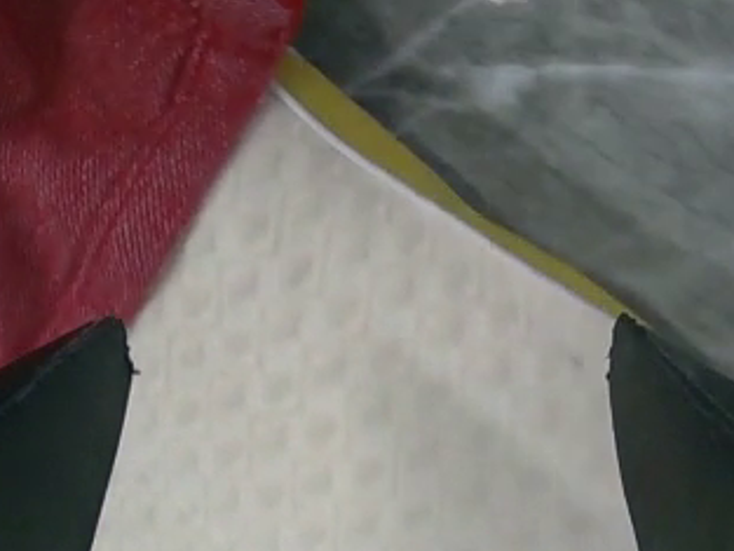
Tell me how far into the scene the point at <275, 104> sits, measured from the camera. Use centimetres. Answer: Around 23.8cm
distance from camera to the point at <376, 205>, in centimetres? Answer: Around 23.3cm
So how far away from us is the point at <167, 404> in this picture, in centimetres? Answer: Around 25.1cm
